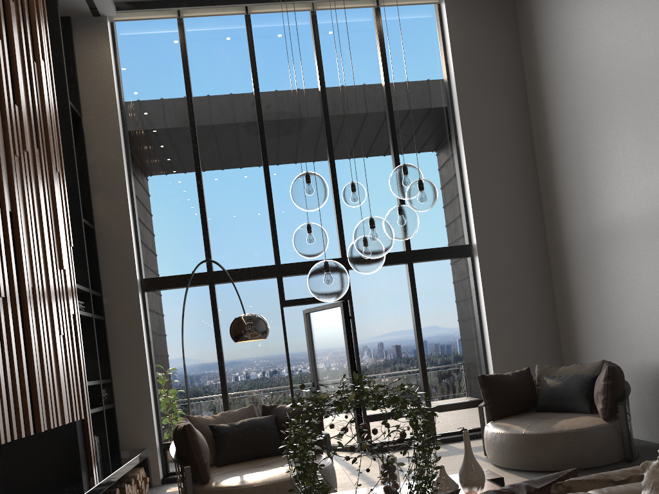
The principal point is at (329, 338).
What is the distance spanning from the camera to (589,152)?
6247 millimetres

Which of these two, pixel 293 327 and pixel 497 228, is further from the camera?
pixel 293 327

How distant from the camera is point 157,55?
7.20m

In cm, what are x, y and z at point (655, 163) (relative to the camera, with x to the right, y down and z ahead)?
(305, -164, 527)

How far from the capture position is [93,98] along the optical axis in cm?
683

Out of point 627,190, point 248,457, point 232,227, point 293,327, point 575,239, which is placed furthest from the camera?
point 293,327

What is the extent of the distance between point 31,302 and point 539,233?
19.7 feet

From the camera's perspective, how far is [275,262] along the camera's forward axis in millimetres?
7156

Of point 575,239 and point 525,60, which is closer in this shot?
point 575,239

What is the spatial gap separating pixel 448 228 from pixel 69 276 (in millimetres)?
4716

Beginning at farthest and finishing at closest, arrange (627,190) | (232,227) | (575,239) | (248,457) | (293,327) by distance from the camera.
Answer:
(293,327), (232,227), (575,239), (627,190), (248,457)

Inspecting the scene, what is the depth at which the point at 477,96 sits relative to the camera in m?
7.36

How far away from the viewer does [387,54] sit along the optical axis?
24.7ft

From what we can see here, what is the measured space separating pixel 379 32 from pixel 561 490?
7.22 m

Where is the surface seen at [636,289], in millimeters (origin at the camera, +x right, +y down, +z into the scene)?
(3134, -499, 5744)

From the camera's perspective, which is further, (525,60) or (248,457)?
(525,60)

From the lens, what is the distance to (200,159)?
7.21 metres

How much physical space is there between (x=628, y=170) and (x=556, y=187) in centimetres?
138

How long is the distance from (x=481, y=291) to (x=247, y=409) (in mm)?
3497

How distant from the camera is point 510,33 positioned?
745cm

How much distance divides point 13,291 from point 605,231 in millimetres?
5722

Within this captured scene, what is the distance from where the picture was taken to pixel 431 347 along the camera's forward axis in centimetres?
744

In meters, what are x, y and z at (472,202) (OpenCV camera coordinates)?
(1.86, -1.76, 7.30)
